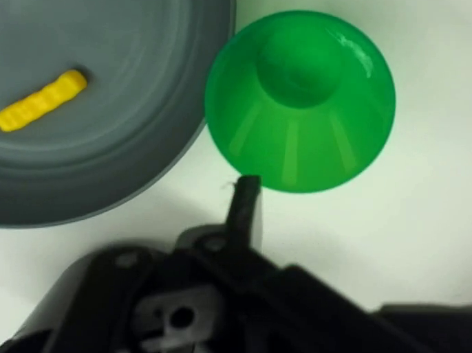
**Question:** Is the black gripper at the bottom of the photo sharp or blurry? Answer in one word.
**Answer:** Blurry

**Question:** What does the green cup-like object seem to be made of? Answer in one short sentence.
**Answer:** It seems to be made of plastic.

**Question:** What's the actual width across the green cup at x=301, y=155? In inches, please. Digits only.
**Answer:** 3.2

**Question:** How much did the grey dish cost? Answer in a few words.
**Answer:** Can't tell from the photo.

